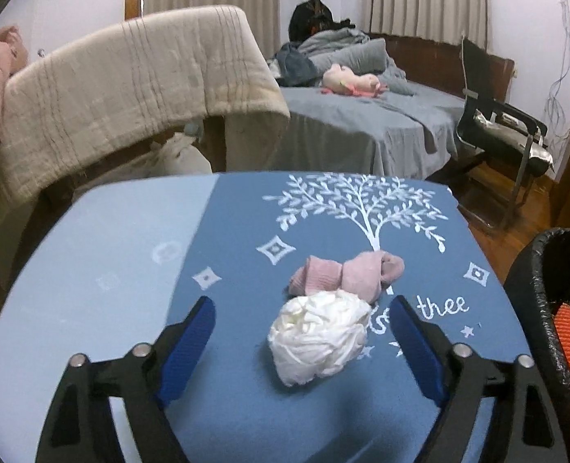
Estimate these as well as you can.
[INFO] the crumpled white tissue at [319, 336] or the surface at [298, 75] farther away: surface at [298, 75]
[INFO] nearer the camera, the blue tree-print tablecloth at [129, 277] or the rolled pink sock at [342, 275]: rolled pink sock
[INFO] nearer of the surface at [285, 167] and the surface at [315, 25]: surface at [285, 167]
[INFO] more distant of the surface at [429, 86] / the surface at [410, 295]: surface at [429, 86]
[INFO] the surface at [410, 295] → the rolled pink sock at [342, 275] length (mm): 68
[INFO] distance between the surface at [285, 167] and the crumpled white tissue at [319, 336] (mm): 1039
